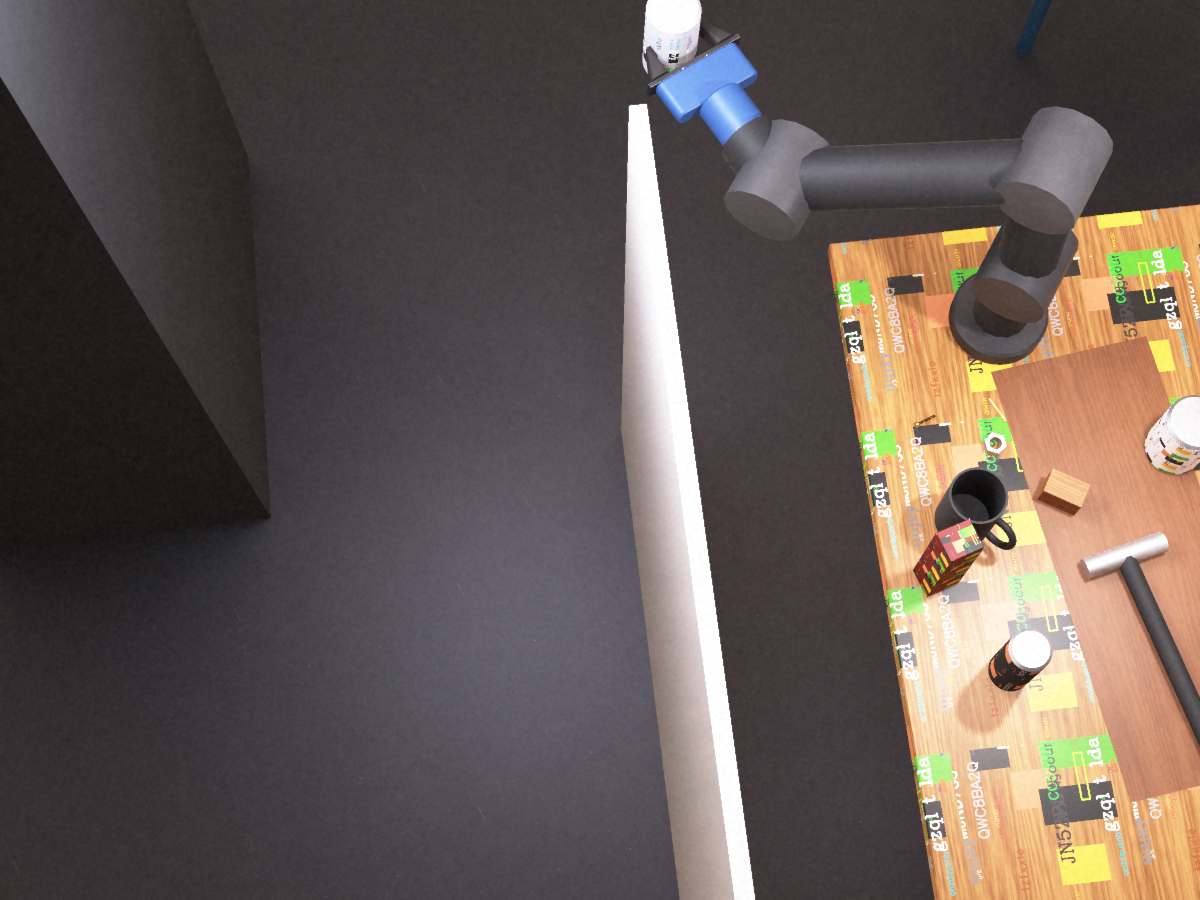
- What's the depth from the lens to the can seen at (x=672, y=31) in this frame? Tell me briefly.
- It's about 2.23 m away.
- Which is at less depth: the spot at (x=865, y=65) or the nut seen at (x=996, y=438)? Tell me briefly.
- The nut seen at (x=996, y=438) is in front.
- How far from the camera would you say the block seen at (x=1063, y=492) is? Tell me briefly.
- 2.41 m or so.
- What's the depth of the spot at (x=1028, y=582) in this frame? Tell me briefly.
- It's 2.42 m away.
